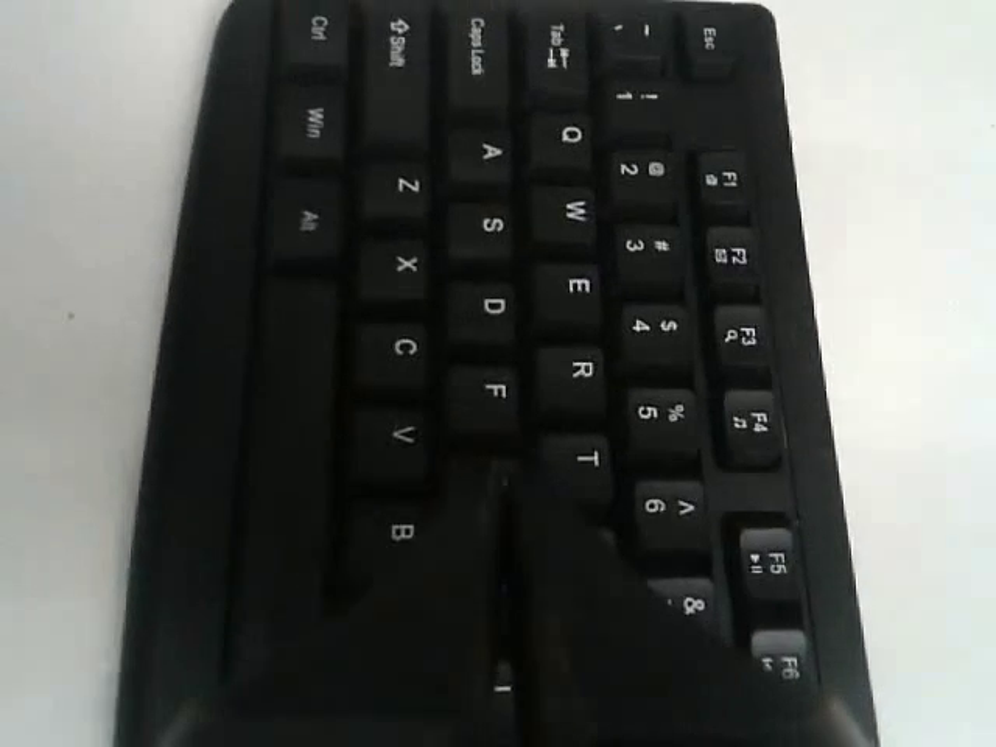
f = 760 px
**Question:** How wide is the key near (305, 210) where the fingers would close on it? Tell me briefly.
**Answer:** That'd be about 0.6in.

